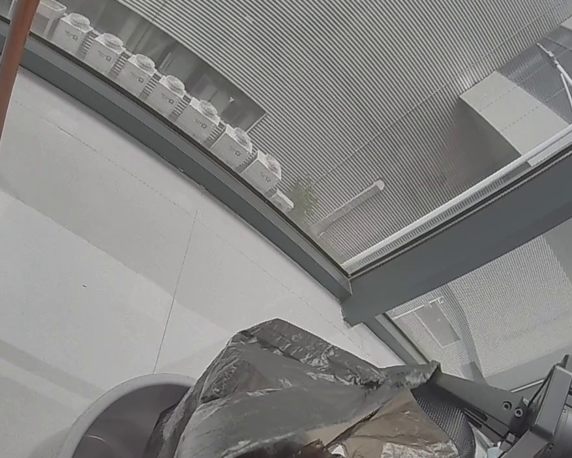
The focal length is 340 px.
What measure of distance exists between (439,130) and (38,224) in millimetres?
947

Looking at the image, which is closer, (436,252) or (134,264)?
(134,264)

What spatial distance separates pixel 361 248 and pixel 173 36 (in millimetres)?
763

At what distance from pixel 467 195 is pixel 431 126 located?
0.197m

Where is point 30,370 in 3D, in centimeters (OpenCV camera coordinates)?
(-32.1, 17.3, 32.3)

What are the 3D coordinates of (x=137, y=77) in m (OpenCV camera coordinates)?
(-0.316, -0.368, 0.734)

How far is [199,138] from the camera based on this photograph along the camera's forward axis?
85.7 centimetres

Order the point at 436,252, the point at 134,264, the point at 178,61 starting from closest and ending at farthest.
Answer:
the point at 134,264, the point at 178,61, the point at 436,252

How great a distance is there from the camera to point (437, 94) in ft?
2.831

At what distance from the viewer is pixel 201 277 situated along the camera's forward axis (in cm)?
68.4

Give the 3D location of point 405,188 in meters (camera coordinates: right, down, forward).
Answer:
(0.346, -0.123, 1.032)

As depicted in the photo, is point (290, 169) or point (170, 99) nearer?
point (170, 99)

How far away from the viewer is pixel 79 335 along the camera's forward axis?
40.8cm

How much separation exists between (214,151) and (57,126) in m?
0.393

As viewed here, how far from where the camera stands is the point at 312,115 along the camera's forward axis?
909mm

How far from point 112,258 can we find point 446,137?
0.879m

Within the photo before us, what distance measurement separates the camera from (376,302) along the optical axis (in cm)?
95.0

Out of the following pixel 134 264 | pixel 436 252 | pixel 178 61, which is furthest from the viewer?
pixel 436 252

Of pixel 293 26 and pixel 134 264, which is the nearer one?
pixel 134 264

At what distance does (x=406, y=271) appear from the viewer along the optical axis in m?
0.935

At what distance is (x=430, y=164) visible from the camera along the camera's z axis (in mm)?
978

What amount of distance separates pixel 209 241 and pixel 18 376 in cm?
51.3

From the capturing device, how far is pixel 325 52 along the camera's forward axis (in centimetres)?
81.4
